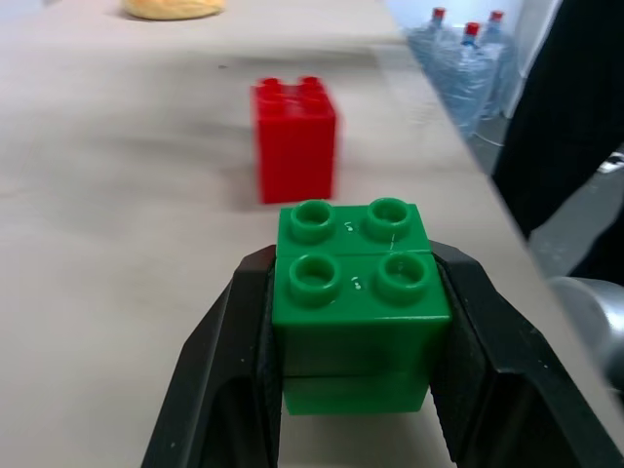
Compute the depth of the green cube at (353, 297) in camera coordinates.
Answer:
It's 7.0cm away.
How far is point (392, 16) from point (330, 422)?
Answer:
It comes to 42.3cm.
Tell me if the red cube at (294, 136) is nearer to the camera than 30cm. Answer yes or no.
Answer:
yes
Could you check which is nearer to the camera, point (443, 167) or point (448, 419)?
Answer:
Point (448, 419) is closest.
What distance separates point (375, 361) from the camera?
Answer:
About 7.4cm from the camera.
